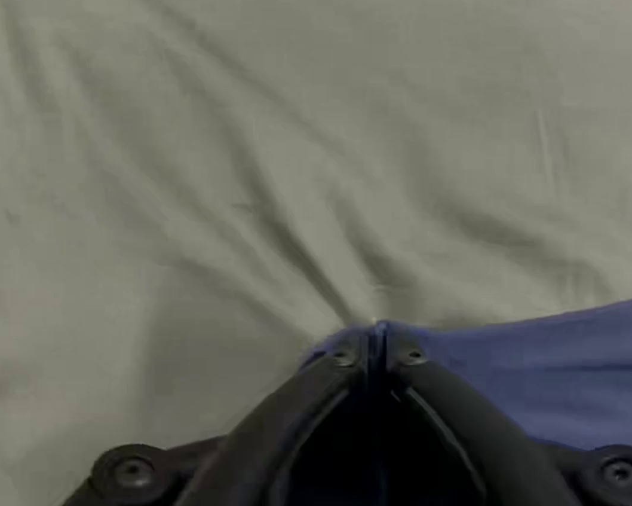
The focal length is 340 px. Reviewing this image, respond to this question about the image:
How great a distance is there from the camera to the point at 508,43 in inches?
5.80

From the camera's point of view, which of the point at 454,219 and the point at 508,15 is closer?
the point at 454,219

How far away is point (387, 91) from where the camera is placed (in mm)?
134

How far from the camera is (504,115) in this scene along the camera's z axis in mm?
129

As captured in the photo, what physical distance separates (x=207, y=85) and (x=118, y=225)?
7.4 centimetres

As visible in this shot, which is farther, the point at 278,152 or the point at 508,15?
the point at 508,15

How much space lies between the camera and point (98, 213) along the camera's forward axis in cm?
12.1

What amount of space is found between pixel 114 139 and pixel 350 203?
10.9cm

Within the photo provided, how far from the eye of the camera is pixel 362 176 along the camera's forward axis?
0.405 ft

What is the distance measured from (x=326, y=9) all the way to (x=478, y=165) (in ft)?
0.41

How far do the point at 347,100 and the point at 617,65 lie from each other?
202 mm

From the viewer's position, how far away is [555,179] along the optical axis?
0.12 m

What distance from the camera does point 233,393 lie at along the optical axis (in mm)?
106

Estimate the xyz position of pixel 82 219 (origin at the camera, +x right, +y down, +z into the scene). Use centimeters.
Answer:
(-9.6, -0.8, 12.0)

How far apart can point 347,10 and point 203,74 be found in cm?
9.0

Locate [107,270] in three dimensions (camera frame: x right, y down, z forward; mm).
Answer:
(-78, 10, 114)

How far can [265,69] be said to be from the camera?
141mm

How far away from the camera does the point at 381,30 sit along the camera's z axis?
0.15 metres

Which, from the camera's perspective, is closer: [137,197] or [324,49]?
[137,197]

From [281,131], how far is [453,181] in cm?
7.1

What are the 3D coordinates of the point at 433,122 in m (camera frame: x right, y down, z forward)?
(0.049, -0.053, 0.127)
